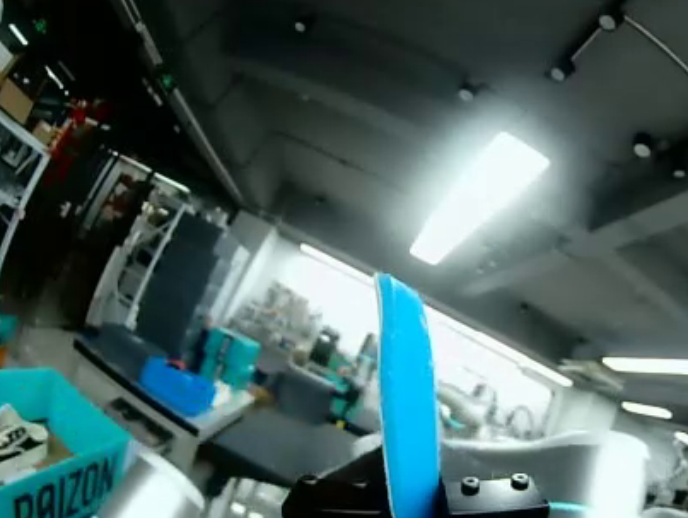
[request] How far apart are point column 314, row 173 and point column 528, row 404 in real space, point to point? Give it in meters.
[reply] 4.44 meters
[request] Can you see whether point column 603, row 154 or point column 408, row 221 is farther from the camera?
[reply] point column 408, row 221
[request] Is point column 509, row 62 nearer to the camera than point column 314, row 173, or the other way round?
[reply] point column 509, row 62
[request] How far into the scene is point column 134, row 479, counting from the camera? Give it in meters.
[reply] 0.29 meters
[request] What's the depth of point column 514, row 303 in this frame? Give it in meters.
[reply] 4.60 meters
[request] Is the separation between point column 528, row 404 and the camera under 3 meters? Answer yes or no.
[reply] no
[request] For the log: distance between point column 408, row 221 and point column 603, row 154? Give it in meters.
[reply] 2.50 meters
